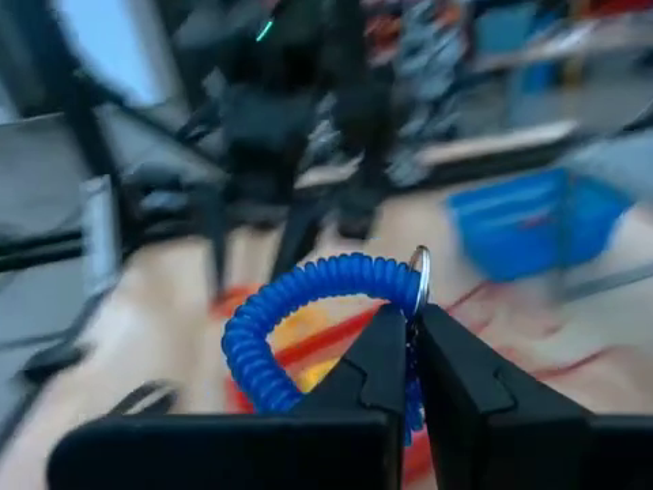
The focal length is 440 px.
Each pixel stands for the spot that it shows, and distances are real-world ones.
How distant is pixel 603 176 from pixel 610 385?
0.148 metres

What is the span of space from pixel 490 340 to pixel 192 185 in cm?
26.6

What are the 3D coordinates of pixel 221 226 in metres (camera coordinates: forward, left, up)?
(0.321, 0.074, 0.013)

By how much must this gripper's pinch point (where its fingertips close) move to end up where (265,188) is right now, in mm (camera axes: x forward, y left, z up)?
(225, 64, 61)

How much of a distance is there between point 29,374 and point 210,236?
262mm

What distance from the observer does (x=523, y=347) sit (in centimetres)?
34.3

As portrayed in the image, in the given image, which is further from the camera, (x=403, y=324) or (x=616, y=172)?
(x=616, y=172)

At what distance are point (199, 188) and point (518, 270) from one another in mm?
301

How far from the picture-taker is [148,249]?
0.636 meters

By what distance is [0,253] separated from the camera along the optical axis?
0.665 meters

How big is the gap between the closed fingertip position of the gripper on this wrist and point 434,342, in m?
0.027

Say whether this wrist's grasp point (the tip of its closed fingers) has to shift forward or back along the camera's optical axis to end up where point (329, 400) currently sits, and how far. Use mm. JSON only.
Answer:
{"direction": "back", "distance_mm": 47}

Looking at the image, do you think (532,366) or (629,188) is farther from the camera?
(532,366)

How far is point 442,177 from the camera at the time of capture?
62.9 centimetres

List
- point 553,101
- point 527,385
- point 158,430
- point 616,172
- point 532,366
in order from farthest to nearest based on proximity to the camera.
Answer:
point 553,101 → point 532,366 → point 616,172 → point 527,385 → point 158,430

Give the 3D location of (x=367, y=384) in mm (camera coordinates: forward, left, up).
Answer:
(65, -6, -21)

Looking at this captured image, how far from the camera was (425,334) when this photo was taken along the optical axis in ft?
0.283

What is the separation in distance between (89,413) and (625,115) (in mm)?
3657

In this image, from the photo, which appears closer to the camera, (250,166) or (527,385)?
(527,385)

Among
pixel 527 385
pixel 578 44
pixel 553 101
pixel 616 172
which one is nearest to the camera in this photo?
pixel 527 385

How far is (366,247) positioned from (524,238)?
0.192m

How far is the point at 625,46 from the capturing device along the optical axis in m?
1.905

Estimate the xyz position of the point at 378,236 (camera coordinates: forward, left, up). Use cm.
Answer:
(55.1, -6.7, 1.1)

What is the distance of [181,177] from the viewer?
1.096 feet

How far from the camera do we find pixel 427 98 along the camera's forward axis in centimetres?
210.3

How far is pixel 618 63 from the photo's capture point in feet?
12.327

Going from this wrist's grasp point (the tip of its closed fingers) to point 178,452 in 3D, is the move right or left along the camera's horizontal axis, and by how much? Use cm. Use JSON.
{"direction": "left", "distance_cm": 3.2}
